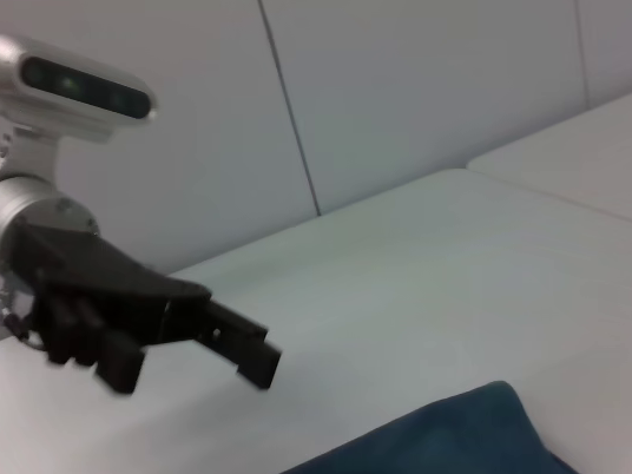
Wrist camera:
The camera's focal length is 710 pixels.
1. please estimate depth for the point at (586,204)
A: 1423mm
B: 663mm
B: 663mm
2. the depth at the point at (183,114)?
A: 185mm
B: 298mm
C: 480mm
D: 773mm
D: 773mm
3. Roughly how far is the shirt at (449,472) from the point at (77,19) in the actual scene?
A: 797mm
B: 395mm
C: 561mm
C: 561mm
4. From where this photo was taken, how far away is the shirt at (449,472)?
A: 387mm
B: 202mm
A: 387mm
5. What is the distance between the point at (597,419) and the point at (474,20), measured point to point?
A: 581mm
B: 288mm
C: 1170mm
D: 143mm
A: 581mm
6. Compared with the point at (77,19), is the point at (597,419) closer to the camera?
A: No
B: Yes
B: Yes
7. Is the camera more than 2000mm away from the point at (474,20)?
A: Yes
B: No
B: No
8. What's the camera's distance to the point at (409,278)?
A: 1249mm
B: 2493mm
C: 626mm
C: 626mm
